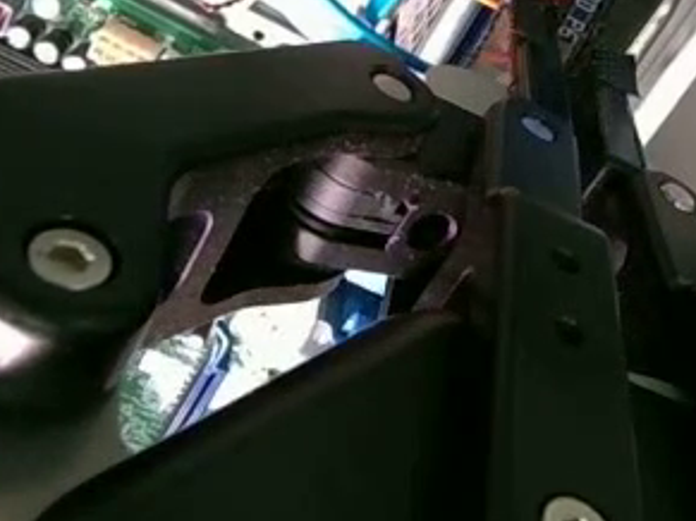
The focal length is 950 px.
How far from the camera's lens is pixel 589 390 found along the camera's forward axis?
0.255 feet

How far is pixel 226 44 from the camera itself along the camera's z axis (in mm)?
319

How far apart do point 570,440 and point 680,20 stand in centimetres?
11.1

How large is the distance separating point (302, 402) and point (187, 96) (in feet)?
0.113

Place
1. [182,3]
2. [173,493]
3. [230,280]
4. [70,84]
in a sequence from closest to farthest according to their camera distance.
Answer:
[173,493] < [70,84] < [230,280] < [182,3]

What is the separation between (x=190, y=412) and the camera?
398 mm

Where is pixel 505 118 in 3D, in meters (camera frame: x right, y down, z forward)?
(0.020, -0.018, 0.117)

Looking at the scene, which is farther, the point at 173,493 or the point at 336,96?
the point at 336,96

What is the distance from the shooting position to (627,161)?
0.125 metres

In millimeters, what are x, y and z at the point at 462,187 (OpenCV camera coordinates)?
(14, -9, 113)

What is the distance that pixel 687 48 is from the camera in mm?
157

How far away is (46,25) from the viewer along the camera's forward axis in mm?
313

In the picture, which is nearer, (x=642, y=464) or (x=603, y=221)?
(x=642, y=464)

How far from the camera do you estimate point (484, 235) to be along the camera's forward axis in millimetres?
97

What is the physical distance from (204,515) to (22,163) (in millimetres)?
32

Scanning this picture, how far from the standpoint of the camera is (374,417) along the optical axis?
79 millimetres

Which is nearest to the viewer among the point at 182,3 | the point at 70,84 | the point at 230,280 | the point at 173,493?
the point at 173,493

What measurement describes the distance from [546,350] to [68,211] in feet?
0.131

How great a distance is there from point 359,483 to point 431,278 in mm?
43

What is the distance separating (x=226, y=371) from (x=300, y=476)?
32.1 cm

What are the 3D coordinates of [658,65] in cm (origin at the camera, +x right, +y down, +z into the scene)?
(5.6, -3.5, 16.2)

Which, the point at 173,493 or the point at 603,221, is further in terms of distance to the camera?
the point at 603,221

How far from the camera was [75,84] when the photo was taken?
0.090 meters
